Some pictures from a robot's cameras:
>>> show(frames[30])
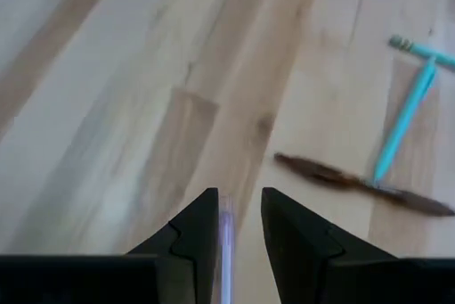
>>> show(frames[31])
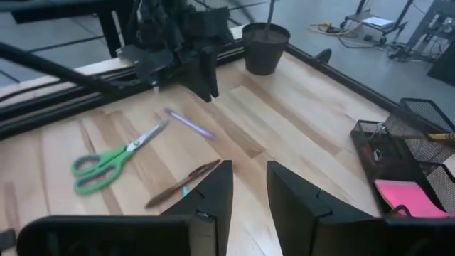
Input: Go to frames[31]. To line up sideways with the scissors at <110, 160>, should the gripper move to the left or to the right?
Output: Left.
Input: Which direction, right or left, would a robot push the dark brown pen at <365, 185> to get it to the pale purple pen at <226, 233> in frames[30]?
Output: Left.
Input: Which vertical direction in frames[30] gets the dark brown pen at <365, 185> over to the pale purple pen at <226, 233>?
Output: Down.
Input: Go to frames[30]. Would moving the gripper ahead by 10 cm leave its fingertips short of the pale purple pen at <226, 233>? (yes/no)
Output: No.
